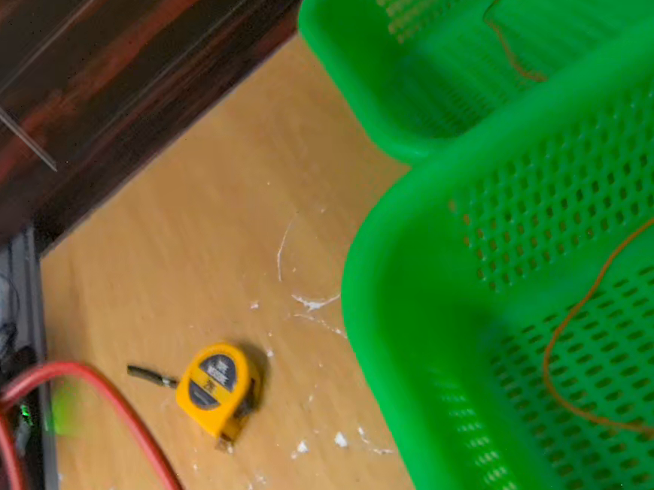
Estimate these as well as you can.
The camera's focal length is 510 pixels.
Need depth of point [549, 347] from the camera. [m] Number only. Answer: 0.293
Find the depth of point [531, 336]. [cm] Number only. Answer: 30.3
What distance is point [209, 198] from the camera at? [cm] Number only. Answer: 50.3
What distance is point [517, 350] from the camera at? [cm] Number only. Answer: 30.1
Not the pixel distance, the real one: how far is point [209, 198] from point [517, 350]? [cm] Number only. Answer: 31.1
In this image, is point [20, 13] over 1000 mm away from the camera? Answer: no
